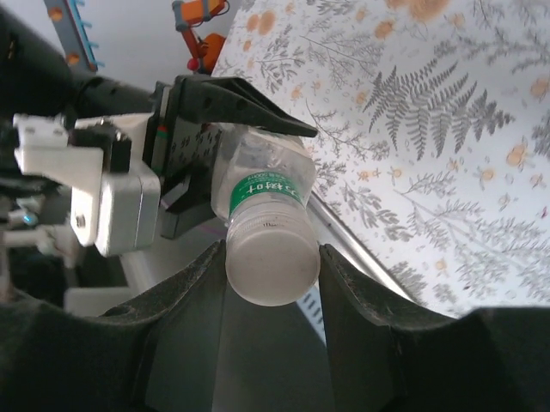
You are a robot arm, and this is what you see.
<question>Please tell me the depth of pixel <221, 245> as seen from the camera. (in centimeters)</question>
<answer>13.5 cm.</answer>
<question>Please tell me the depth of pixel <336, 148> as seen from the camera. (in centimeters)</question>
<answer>43.8 cm.</answer>
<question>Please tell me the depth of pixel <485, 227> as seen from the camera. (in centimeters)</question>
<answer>30.7 cm.</answer>
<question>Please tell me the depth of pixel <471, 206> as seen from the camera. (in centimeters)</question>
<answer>31.6 cm.</answer>
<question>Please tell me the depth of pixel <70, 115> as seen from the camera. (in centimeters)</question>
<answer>21.1 cm.</answer>
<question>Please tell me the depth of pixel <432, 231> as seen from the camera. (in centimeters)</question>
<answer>34.1 cm.</answer>
